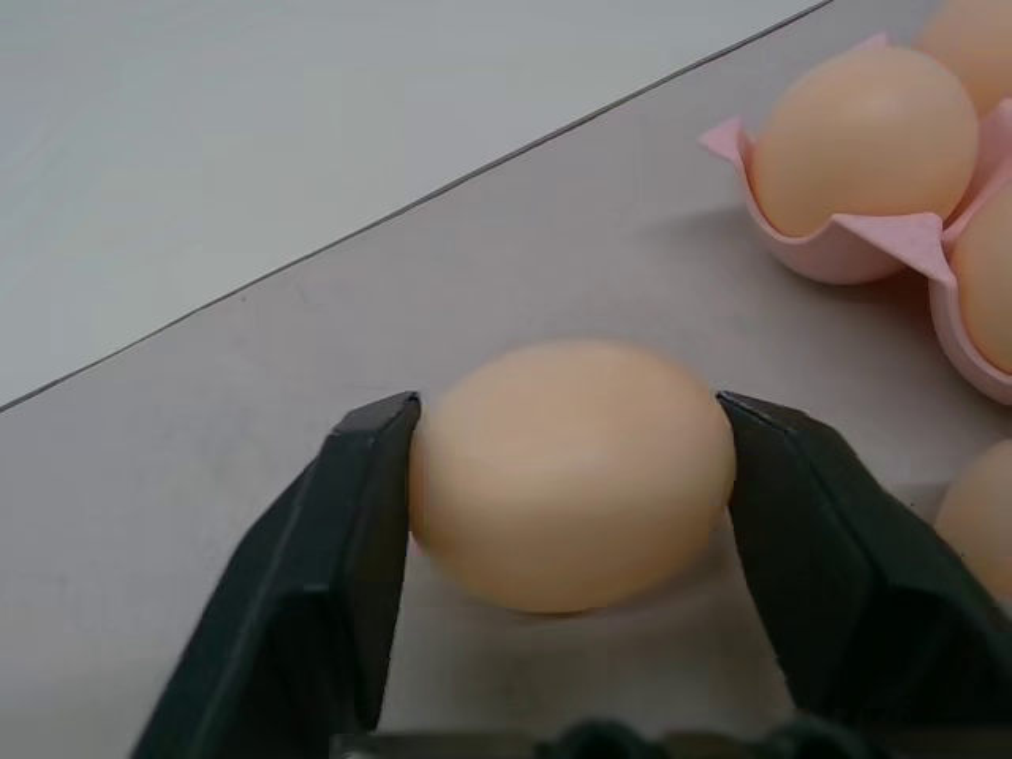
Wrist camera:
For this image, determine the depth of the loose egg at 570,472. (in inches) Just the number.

3.2

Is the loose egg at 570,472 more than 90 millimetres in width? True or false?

false

